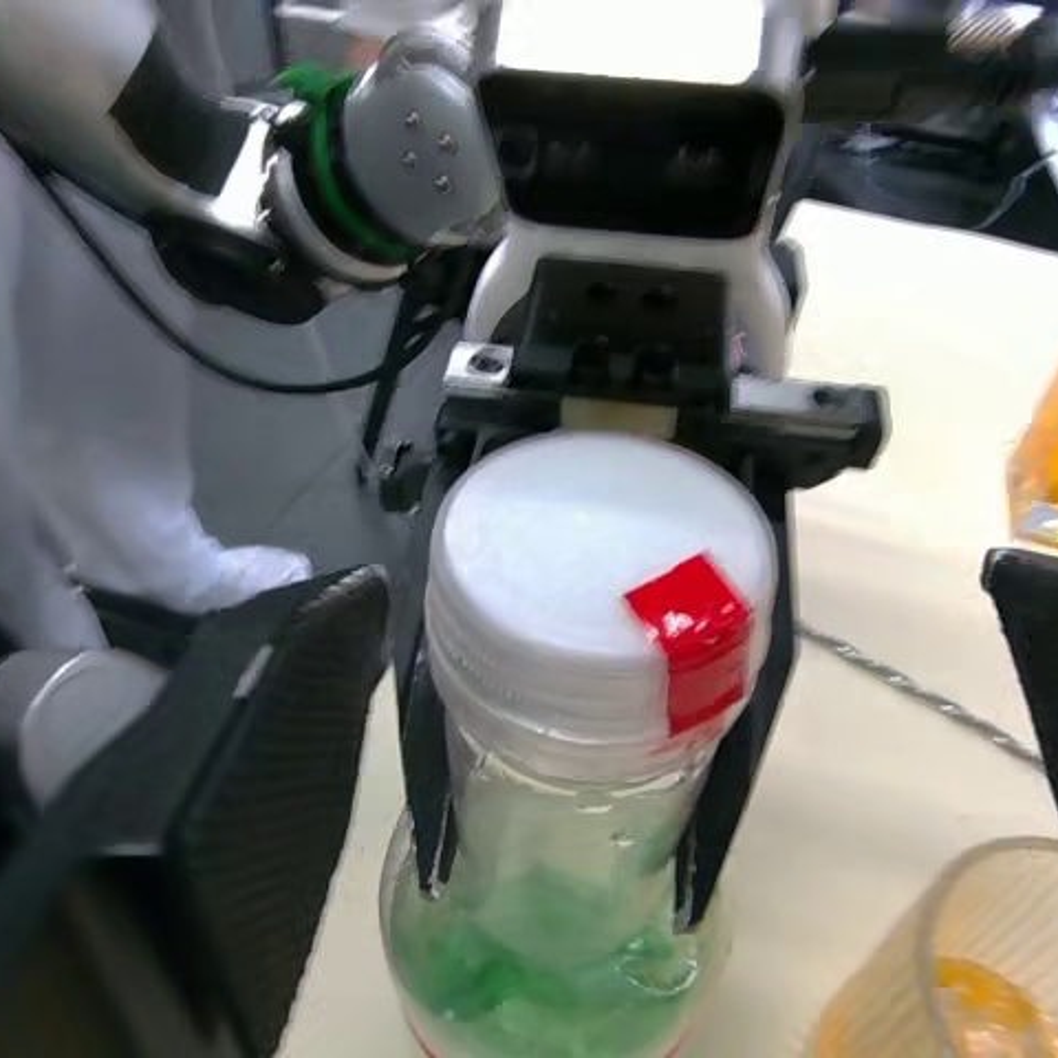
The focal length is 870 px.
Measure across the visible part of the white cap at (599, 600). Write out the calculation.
Physical size ≈ 3.9 cm
Endpoints: (581, 779), (617, 435)
Apparent size = sqrt((617 - 581)^2 + (779 - 435)^2) = 346 px
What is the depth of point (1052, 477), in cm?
38.5
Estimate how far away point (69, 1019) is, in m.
0.06
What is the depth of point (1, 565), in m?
0.69
